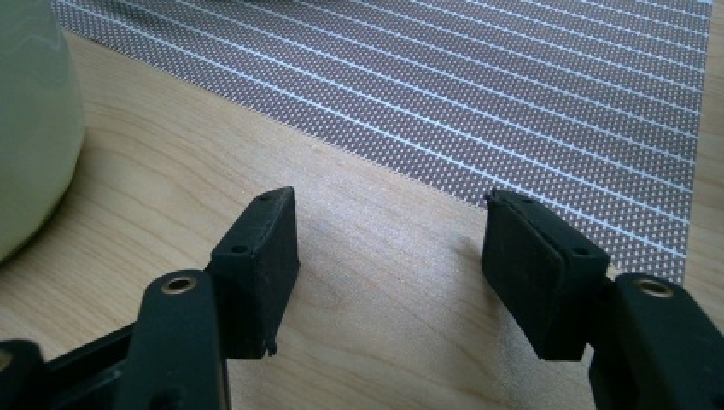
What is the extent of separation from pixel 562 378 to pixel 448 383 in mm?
29

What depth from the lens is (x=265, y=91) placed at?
14.2cm

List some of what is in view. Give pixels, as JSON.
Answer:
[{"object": "green bowl", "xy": [31, 128]}]

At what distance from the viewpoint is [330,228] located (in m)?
0.11

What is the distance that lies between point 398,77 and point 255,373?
4.52 inches

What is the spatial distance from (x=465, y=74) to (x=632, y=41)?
78 millimetres

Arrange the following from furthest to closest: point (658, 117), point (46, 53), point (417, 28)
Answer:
point (417, 28), point (658, 117), point (46, 53)

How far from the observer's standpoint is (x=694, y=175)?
12.5cm

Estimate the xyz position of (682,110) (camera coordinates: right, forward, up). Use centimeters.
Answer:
(12.2, 13.9, 3.6)

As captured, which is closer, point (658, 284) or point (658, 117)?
point (658, 284)

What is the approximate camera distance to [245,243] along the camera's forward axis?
7.0cm

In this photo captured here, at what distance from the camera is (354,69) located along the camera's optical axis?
14.8cm

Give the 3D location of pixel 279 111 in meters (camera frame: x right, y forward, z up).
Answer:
(-0.030, 0.137, 0.034)

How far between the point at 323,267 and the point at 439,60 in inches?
3.87

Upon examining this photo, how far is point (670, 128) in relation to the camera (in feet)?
0.44

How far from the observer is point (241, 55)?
0.15 m

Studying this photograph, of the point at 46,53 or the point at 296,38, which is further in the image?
the point at 296,38

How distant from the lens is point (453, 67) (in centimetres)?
15.0
